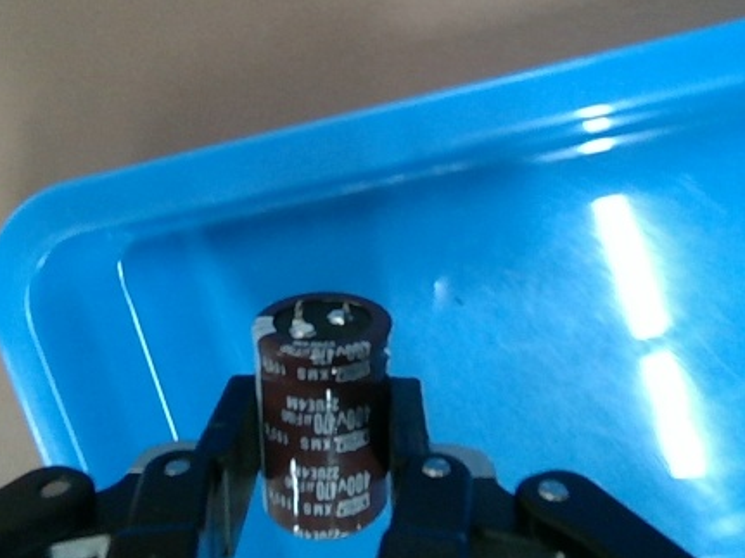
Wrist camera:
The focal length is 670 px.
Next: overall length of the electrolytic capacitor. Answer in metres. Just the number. 0.051
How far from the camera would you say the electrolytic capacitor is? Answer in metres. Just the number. 0.135
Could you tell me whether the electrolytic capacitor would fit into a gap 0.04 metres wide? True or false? true
